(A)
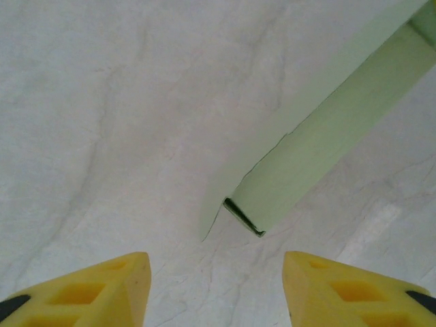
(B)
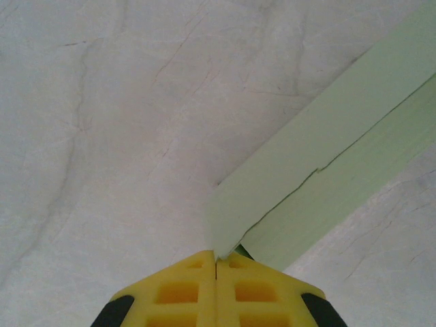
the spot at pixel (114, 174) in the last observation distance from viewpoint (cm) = 22
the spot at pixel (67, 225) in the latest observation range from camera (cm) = 22
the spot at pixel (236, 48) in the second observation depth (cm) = 21
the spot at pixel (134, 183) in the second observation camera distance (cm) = 22
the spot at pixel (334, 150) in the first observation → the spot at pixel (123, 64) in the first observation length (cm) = 22
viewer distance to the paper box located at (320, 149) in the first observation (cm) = 15
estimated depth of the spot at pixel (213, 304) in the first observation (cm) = 24
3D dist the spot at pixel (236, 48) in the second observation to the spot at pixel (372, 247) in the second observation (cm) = 19
